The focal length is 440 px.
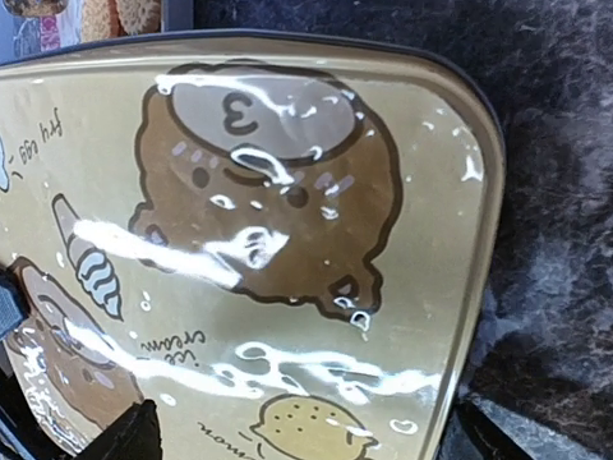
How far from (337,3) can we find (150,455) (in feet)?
0.396

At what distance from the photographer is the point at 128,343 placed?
0.387ft

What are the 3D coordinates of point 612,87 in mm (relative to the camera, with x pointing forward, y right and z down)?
(63, 55, -25)

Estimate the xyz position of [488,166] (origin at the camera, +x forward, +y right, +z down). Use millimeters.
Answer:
(64, 28, -10)

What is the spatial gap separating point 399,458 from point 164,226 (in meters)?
0.077

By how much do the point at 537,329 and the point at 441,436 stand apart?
1.26 inches

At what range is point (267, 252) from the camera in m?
0.085

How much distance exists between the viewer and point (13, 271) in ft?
0.442

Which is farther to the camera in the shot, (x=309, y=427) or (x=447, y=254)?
(x=309, y=427)

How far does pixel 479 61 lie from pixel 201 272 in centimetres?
7.5

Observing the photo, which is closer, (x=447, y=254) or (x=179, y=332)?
(x=447, y=254)

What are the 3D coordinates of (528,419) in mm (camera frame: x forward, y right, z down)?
(92, 55, 47)

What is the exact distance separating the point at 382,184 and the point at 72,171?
0.078m

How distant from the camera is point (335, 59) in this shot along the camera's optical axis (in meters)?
0.067

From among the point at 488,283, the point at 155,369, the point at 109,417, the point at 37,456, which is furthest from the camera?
the point at 37,456

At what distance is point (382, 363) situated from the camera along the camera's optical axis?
0.085 m

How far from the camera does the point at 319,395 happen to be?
0.096 metres

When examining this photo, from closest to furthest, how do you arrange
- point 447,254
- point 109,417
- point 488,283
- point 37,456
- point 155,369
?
point 447,254
point 488,283
point 155,369
point 109,417
point 37,456

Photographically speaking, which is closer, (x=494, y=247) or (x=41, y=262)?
(x=494, y=247)

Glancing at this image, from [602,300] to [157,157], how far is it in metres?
0.096

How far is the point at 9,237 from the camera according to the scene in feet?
0.417

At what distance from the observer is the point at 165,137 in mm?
83

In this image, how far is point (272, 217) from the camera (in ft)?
0.267
